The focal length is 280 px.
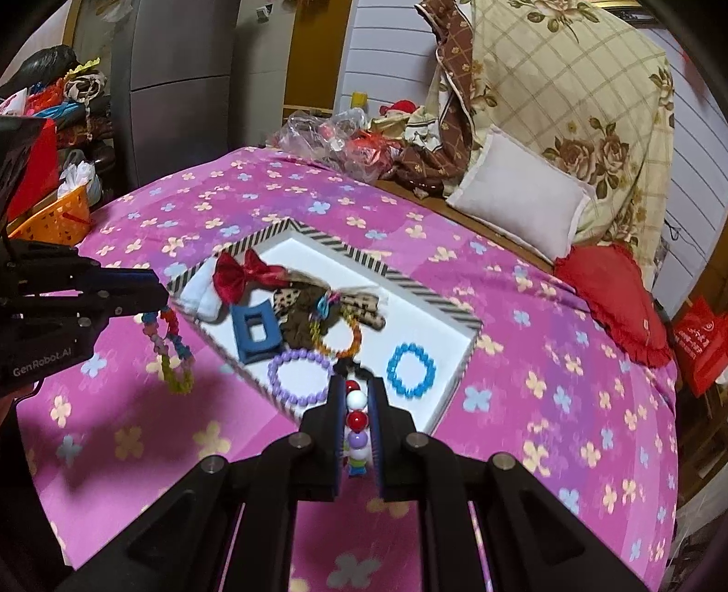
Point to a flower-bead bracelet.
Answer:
(169,350)

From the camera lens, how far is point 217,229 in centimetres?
45.2

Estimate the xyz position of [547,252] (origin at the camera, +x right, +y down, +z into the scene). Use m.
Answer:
(0.528, -0.131, 0.681)

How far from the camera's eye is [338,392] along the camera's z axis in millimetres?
102

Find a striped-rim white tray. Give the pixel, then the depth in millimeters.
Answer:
[449, 362], 318 millimeters

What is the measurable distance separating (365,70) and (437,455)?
1350 mm

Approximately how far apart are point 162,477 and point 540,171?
43.21 inches

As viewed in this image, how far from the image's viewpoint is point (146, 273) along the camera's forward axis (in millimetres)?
139

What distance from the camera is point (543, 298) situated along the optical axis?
462mm

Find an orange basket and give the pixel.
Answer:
(56, 217)

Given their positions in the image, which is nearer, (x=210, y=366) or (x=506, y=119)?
(x=210, y=366)

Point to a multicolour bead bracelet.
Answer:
(355, 419)

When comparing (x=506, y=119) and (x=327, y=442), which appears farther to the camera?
(x=506, y=119)

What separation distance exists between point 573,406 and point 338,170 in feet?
2.823

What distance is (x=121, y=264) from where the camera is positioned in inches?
13.51

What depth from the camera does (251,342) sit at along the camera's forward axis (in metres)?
0.263

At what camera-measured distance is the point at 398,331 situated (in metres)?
0.341

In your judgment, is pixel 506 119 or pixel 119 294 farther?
pixel 506 119

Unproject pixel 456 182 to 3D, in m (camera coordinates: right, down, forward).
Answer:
(0.296, -0.365, 0.815)

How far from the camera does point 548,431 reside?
0.859 feet

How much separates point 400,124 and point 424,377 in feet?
3.034
